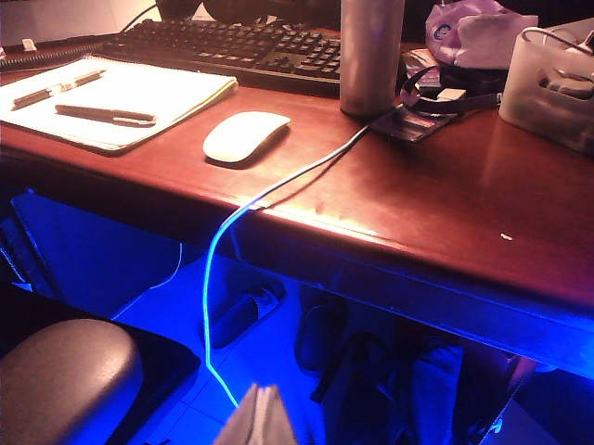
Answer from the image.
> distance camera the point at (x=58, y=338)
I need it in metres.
about 0.310 m
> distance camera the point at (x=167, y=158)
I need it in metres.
about 0.424 m
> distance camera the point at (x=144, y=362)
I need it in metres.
about 0.527 m
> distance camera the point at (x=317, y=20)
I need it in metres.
about 0.806 m
